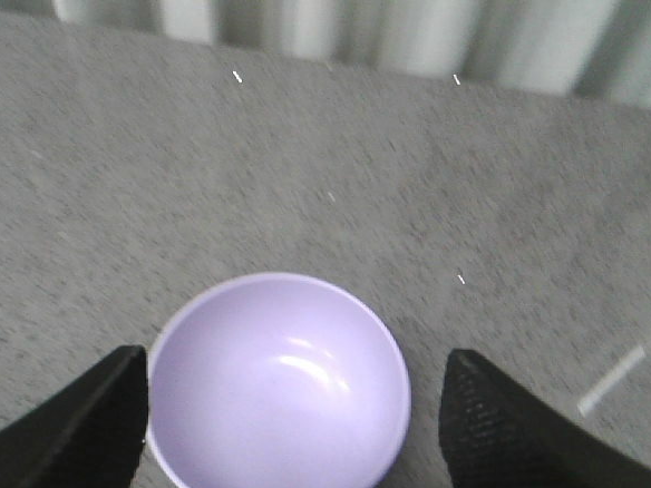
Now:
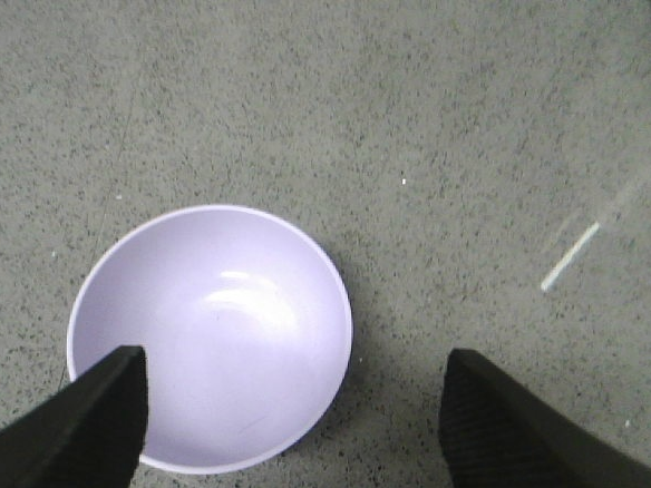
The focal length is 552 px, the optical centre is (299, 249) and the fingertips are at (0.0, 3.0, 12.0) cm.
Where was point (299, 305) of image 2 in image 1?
[355, 380]
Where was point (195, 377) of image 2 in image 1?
[250, 435]
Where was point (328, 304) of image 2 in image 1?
[384, 381]
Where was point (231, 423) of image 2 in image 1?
[276, 485]
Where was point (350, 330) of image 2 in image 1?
[405, 407]
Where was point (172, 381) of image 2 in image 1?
[229, 436]
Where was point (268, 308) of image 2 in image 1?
[324, 378]
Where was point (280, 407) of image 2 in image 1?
[325, 475]
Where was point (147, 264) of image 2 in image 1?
[222, 321]
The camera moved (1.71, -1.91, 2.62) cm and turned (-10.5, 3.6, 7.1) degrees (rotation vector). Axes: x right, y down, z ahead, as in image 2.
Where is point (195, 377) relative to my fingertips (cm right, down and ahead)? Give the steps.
In image 1: (250, 435)
Lens distortion: small
Without the rotation = (250, 435) rotated by (10.5, -3.6, -7.1) degrees = (234, 335)
Parallax in y = 335 - 377 = -42 px
Pixels from centre = 335 - 249 = 86 px
Depth = (focal length * move down - pixels from centre * move ahead) / parallax = (552 * (-1.91) - 86 * 2.62) / (-42) = (-1054.32 - 225.32) / (-42) = -1279.64 / (-42) = 30.5 cm
Right of the camera = (x - centre x) * depth / focal length = (195 - 299) * 30.5 / 552 = -5.7 cm
Down from the camera = (y - centre y) * depth / focal length = (377 - 249) * 30.5 / 552 = 7.1 cm
From the fingertips = (right, down, depth) - fingertips = (-5.7, 7.1, 30.5) - (0.0, 3.0, 12.0) = (-5.7, 4.1, 18.5) cm
Between the fingers? no
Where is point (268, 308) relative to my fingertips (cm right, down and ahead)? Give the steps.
In image 1: (324, 378)
Lens distortion: small
Without the rotation = (324, 378) rotated by (10.5, -3.6, -7.1) degrees = (298, 273)
Parallax in y = 273 - 308 = -35 px
Pixels from centre = 273 - 249 = 24 px
Depth = (focal length * move down - pixels from centre * move ahead) / parallax = (552 * (-1.91) - 24 * 2.62) / (-35) = (-1054.32 - 62.88) / (-35) = -1117.2 / (-35) = 31.9 cm
Right of the camera = (x - centre x) * depth / focal length = (268 - 299) * 31.9 / 552 = -1.8 cm
Down from the camera = (y - centre y) * depth / focal length = (308 - 249) * 31.9 / 552 = 3.4 cm
From the fingertips = (right, down, depth) - fingertips = (-1.8, 3.4, 31.9) - (0.0, 3.0, 12.0) = (-1.8, 0.4, 19.9) cm
Between the fingers? no
